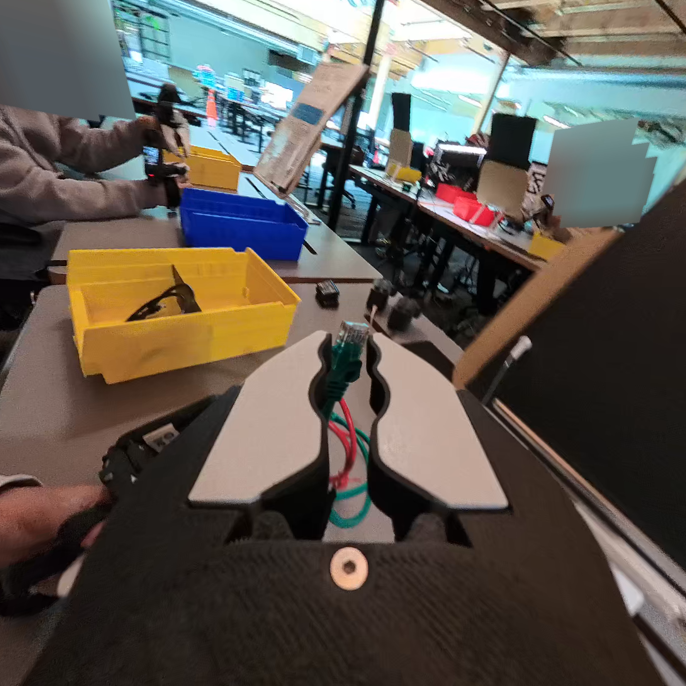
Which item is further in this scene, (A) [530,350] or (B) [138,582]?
(A) [530,350]

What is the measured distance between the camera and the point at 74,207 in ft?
2.481

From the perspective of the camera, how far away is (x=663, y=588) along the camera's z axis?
20.9 centimetres

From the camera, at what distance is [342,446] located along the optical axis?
42.2 cm

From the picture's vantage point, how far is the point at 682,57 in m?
4.564

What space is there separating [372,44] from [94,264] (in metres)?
1.407

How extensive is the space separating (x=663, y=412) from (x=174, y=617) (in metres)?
0.342

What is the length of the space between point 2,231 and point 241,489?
39.98 inches

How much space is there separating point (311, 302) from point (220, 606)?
27.53 inches

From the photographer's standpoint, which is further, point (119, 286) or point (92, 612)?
point (119, 286)

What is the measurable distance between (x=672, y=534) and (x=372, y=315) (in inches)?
22.59

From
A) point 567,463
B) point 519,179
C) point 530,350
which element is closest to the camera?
point 567,463

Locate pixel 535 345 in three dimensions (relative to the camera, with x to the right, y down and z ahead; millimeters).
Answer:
(199, 3, 316)

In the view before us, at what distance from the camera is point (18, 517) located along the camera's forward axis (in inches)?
8.84

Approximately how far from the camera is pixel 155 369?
1.472 ft

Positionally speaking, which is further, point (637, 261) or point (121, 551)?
point (637, 261)

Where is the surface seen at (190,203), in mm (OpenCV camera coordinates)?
(-409, -374, 863)

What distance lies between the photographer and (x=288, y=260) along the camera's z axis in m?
0.876

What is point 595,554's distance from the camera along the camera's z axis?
0.054 meters

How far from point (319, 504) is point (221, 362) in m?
0.470

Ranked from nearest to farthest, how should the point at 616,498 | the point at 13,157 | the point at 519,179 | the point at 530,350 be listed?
the point at 616,498 < the point at 530,350 < the point at 13,157 < the point at 519,179

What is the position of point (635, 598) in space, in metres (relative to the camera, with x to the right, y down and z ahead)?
(0.332, 0.290, 0.334)

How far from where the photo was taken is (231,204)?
904 mm
